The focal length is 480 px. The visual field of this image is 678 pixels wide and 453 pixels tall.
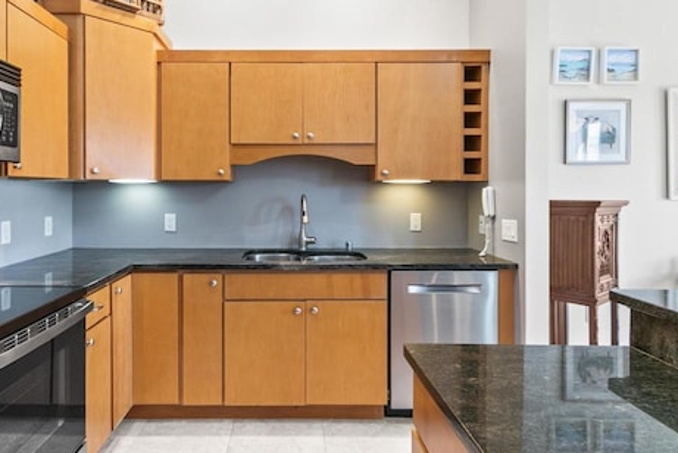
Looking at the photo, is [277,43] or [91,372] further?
[277,43]

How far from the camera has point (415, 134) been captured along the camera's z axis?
2965mm

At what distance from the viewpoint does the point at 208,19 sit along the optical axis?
3.11m

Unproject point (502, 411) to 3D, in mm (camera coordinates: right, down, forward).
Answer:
(290, 331, 921)

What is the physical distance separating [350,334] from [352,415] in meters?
0.49

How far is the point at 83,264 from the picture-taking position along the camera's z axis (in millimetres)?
2483

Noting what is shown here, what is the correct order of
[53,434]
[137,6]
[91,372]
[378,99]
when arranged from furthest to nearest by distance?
1. [378,99]
2. [137,6]
3. [91,372]
4. [53,434]

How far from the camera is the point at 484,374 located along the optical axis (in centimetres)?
111

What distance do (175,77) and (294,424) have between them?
215 cm

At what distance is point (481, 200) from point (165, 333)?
2047 millimetres

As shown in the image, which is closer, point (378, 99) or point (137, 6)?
point (137, 6)

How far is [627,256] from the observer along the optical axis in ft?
11.2

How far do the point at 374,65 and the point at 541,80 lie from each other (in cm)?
94

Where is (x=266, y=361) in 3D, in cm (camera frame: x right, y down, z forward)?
(-41, 74, 266)

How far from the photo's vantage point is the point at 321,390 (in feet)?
8.86

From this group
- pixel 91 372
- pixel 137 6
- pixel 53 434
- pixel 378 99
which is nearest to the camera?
pixel 53 434

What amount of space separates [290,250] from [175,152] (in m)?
1.00

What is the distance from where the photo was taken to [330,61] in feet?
9.39

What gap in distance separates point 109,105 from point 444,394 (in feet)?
7.52

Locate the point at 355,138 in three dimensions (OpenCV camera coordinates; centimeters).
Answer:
(9, -54, 293)

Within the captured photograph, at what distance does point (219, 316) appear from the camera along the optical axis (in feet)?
8.58

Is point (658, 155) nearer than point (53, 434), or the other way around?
point (53, 434)

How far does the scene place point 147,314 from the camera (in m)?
2.57
